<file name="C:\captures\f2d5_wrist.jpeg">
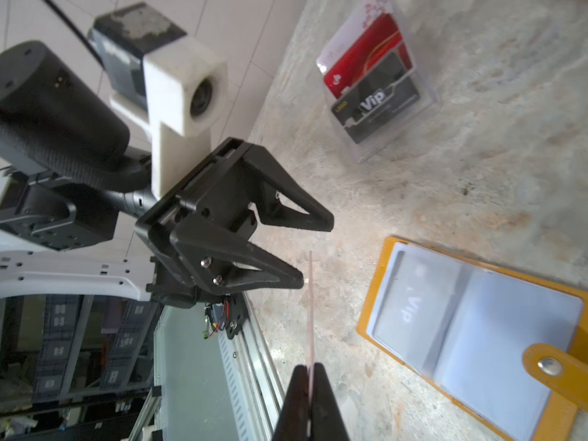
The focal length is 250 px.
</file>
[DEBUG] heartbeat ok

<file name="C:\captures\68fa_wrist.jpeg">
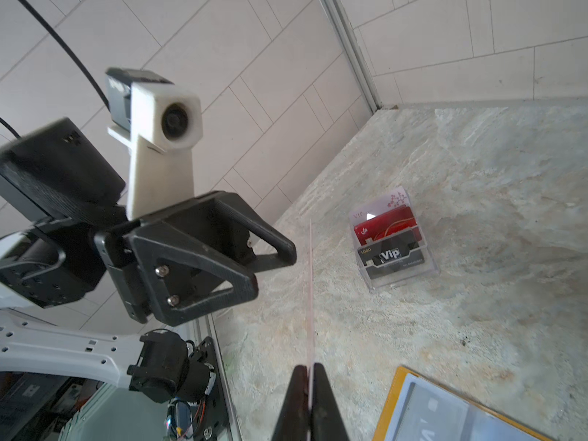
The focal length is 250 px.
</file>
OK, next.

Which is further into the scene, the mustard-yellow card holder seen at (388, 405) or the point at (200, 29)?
point at (200, 29)
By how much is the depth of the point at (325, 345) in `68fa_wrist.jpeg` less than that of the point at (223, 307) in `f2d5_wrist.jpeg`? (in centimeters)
12
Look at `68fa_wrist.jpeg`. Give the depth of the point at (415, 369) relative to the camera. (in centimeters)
29
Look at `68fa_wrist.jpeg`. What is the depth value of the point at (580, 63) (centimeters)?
38
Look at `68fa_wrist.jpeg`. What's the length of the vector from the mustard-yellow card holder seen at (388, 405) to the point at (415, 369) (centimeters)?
5
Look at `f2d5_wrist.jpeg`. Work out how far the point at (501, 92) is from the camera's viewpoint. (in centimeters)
21
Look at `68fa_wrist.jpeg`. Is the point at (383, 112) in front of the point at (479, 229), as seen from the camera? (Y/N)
N
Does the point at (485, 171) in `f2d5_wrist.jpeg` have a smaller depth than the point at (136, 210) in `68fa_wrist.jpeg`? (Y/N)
N
